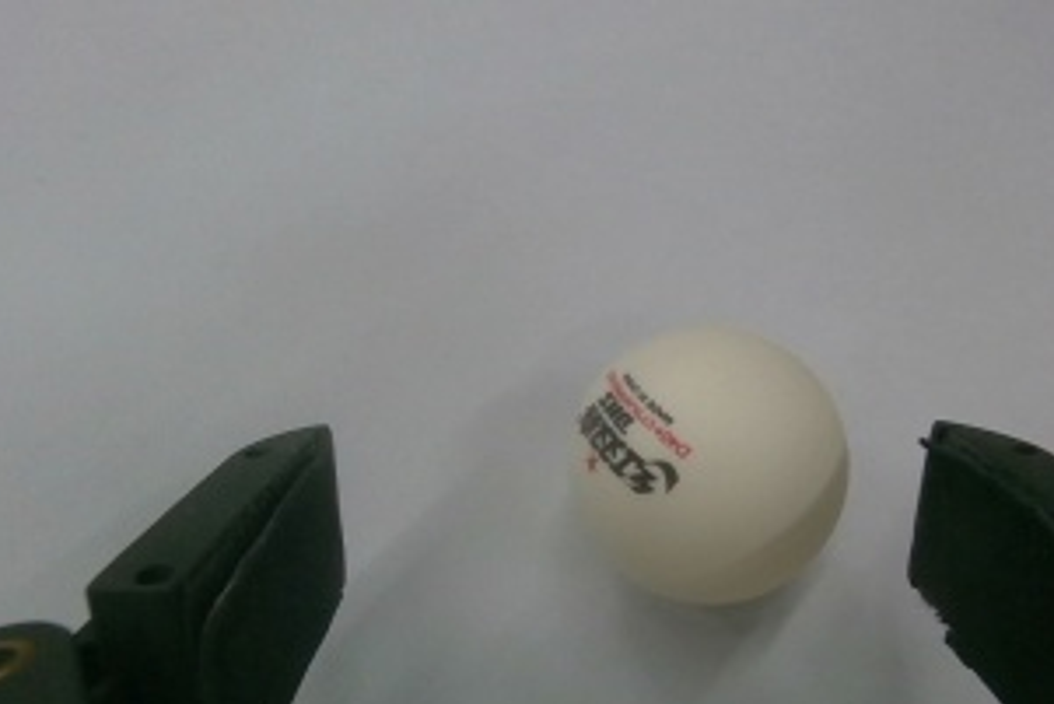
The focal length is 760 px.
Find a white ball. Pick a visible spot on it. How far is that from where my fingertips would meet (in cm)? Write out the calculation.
Where the fingertips would meet: at (618, 471), depth ≈ 11.4 cm
White ball: at (709, 464), depth ≈ 9.4 cm
Ahead = object depth − fingertip depth = 9.4 − 11.4 = -2.0 cm
Right of the fingertips ≈ 0.9 cm
Down from the fingertips ≈ -0.2 cm
Distance = √(ahead² + right² + down²) = √((-2.0)² + 0.9² + (-0.2)²) = 2.2 cm
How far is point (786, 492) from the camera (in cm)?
9.6
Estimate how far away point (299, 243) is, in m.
0.152
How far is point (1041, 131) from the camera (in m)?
0.191
